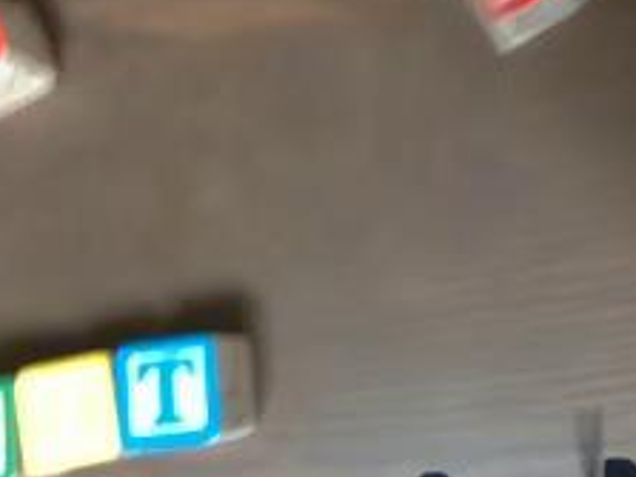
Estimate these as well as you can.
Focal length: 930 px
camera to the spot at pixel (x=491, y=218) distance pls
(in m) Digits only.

0.290

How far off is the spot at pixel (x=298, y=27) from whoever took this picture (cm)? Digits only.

31.7

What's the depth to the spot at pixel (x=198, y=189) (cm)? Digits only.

32.0

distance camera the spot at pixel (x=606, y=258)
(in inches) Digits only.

10.9

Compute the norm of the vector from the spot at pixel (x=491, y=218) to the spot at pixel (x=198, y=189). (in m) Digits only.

0.098

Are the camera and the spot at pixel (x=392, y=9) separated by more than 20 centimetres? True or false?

true

